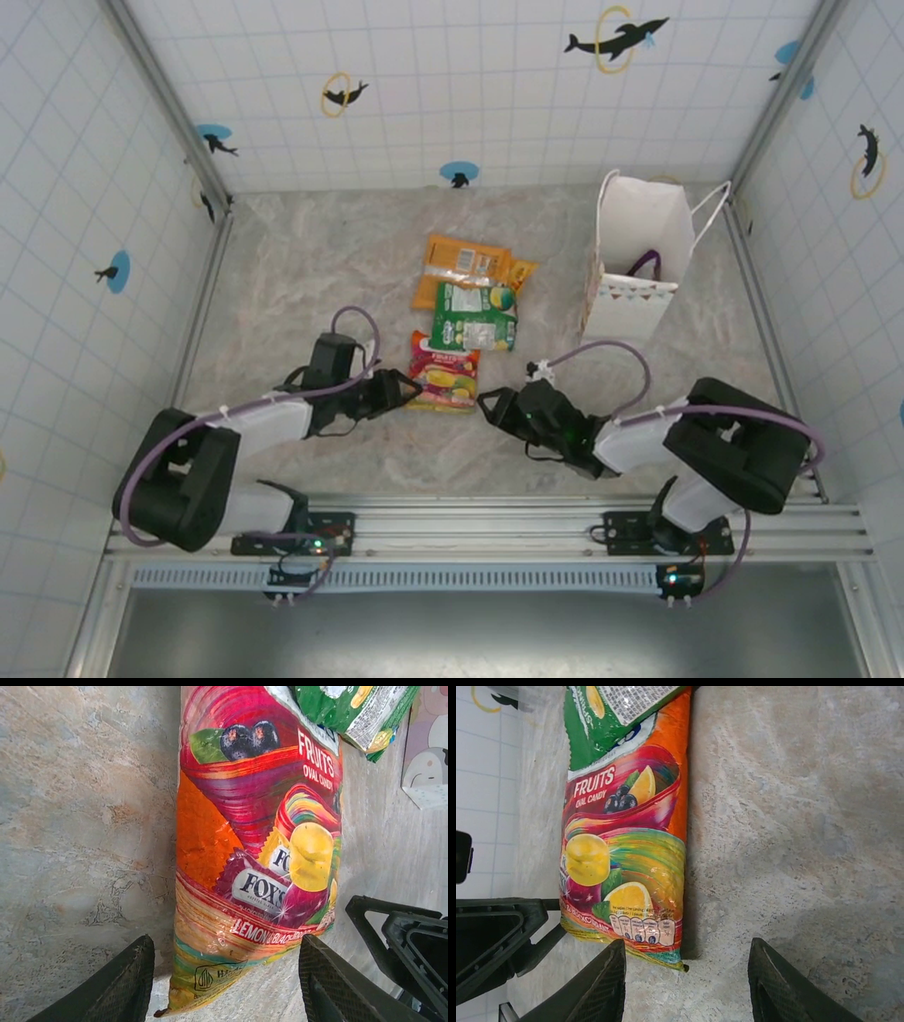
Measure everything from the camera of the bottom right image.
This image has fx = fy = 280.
range to the candy packet seen at (624, 840) from gripper tips	2.7 inches
